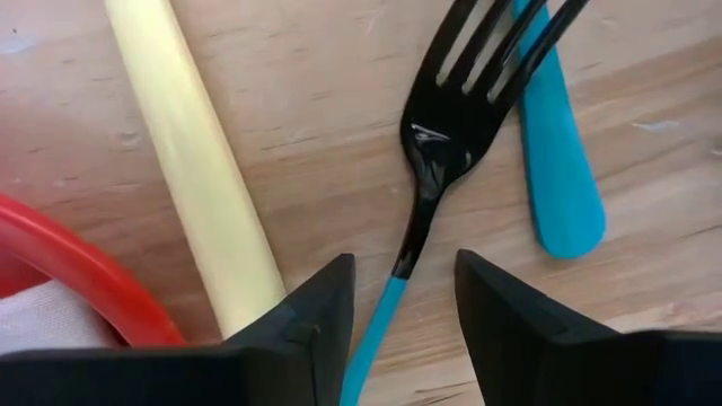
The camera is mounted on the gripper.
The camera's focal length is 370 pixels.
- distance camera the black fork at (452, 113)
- Approx. 0.088 m.
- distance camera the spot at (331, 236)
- Approx. 0.098 m.
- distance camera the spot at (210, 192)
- Approx. 0.082 m.
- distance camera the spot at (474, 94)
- Approx. 0.086 m.
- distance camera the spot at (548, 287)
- Approx. 0.115 m.
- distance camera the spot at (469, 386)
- Approx. 0.128 m.
